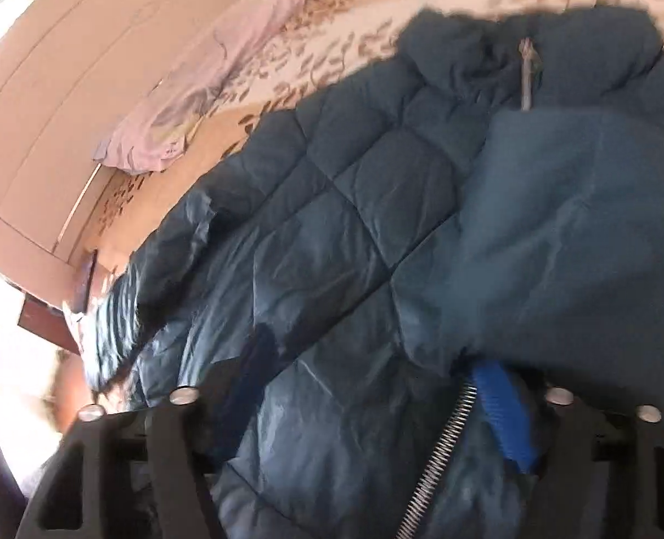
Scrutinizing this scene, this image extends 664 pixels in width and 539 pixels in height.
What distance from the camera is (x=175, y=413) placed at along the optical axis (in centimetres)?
7.3

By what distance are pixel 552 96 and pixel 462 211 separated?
11.7 centimetres

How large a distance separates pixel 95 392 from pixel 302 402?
1.437ft

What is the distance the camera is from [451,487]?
12.4 centimetres

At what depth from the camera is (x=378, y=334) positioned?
0.19 meters

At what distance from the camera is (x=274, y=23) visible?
625mm

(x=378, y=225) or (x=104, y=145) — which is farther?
(x=104, y=145)

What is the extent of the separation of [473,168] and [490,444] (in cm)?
16.2

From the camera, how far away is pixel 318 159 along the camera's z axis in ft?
0.87

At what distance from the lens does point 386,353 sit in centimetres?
18.0

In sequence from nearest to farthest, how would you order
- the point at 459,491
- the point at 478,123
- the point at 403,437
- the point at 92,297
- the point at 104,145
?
the point at 459,491 → the point at 403,437 → the point at 478,123 → the point at 92,297 → the point at 104,145

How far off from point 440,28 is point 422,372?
283 mm

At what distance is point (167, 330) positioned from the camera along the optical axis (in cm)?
27.0

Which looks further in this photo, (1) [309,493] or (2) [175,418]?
(1) [309,493]

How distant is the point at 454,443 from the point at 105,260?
0.65 meters

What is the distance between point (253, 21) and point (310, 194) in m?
0.66

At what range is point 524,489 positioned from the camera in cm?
10.5

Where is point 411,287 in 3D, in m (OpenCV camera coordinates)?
(0.045, 0.011, 0.191)

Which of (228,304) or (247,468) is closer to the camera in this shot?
(247,468)

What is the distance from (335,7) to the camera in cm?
53.3

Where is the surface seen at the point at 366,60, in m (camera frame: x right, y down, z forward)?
(0.036, -0.254, 0.356)

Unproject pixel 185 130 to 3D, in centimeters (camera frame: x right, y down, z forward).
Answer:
(-28.0, -25.2, 55.5)

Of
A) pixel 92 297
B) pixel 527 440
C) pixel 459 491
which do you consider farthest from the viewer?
pixel 92 297
